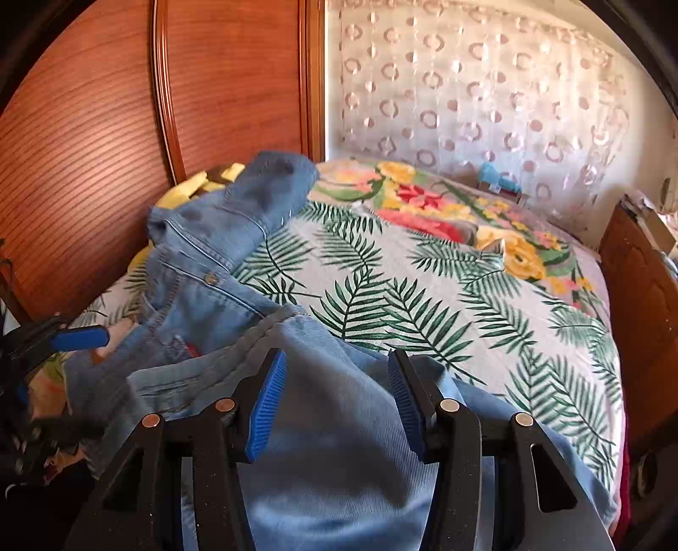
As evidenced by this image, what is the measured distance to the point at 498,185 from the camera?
1.49 m

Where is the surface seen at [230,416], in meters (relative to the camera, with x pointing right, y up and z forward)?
(-0.033, -0.039, 0.069)

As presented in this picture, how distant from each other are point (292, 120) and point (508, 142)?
138.5cm

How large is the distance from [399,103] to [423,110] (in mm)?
185

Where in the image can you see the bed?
[424,288]

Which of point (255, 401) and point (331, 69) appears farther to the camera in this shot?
point (331, 69)

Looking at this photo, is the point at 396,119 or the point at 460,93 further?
the point at 396,119

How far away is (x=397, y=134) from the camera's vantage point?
1.67m

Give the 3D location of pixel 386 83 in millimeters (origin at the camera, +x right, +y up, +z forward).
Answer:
(352, 1470, 1449)

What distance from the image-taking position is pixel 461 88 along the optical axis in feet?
4.01

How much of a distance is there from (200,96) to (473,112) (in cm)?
161.3

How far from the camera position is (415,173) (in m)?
1.25

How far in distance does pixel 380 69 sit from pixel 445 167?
890 millimetres

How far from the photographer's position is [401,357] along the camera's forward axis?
4.10 inches

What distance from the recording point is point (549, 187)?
126.9cm

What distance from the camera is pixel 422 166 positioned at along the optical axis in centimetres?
172.7

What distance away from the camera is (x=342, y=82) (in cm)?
158.2

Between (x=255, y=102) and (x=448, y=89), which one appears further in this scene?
(x=448, y=89)
